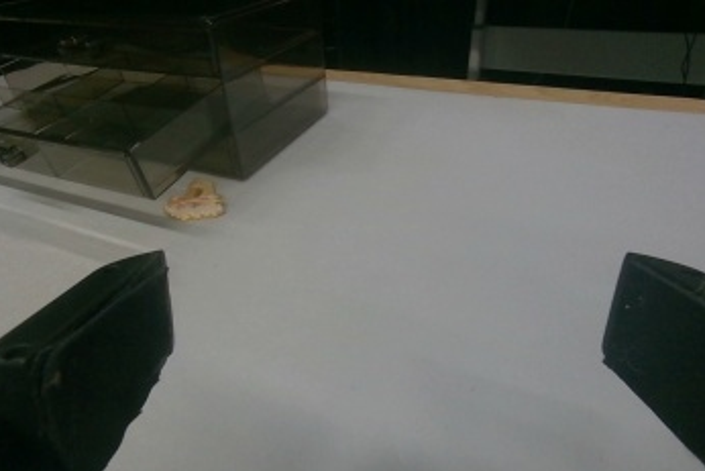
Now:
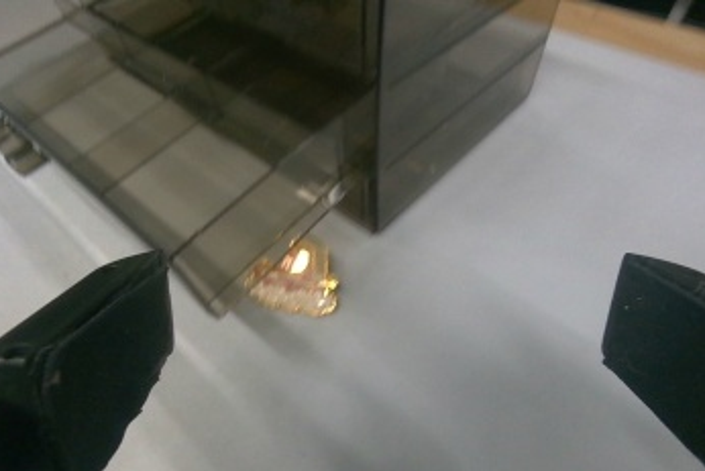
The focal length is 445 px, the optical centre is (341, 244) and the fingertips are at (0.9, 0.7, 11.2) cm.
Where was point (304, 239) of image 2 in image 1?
[195, 182]
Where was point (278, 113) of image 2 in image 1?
[154, 107]
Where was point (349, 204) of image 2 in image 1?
[220, 170]
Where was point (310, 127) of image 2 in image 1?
[181, 108]
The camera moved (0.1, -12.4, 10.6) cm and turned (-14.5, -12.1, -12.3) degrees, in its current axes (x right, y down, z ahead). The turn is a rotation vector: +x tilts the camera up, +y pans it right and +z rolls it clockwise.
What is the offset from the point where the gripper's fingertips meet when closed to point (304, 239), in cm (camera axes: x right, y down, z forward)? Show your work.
In image 1: (195, 182)
Lens distortion: small
Without the rotation = (195, 182) rotated by (14.5, 12.1, 12.3) degrees = (316, 45)
Parallax in y = 45 - 239 = -194 px
Pixels from centre = 45 - 244 = -199 px
Depth = (focal length * move down - pixels from centre * move ahead) / parallax = (445 * (-12.4) - (-199) * 10.6) / (-194) = (-5518 - (-2109.4)) / (-194) = -3408.6 / (-194) = 17.6 cm
Right of the camera = (x - centre x) * depth / focal length = (304 - 341) * 17.6 / 445 = -1.5 cm
Down from the camera = (y - centre y) * depth / focal length = (239 - 244) * 17.6 / 445 = -0.2 cm
From the fingertips = (right, down, depth) - fingertips = (-1.5, -0.2, 17.6) - (0.9, 0.7, 11.2) = (-2.4, -0.9, 6.4) cm
Would the fingertips close on that exact spot? no
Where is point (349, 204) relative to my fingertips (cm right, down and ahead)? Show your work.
In image 1: (220, 170)
Lens distortion: small
Without the rotation = (220, 170) rotated by (14.5, 12.1, 12.3) degrees = (343, 35)
Parallax in y = 35 - 204 = -169 px
Pixels from centre = 35 - 244 = -209 px
Depth = (focal length * move down - pixels from centre * move ahead) / parallax = (445 * (-12.4) - (-209) * 10.6) / (-169) = (-5518 - (-2215.4)) / (-169) = -3302.6 / (-169) = 19.5 cm
Right of the camera = (x - centre x) * depth / focal length = (349 - 341) * 19.5 / 445 = 0.4 cm
Down from the camera = (y - centre y) * depth / focal length = (204 - 244) * 19.5 / 445 = -1.8 cm
From the fingertips = (right, down, depth) - fingertips = (0.4, -1.8, 19.5) - (0.9, 0.7, 11.2) = (-0.5, -2.5, 8.3) cm
Would the fingertips close on that exact spot? no
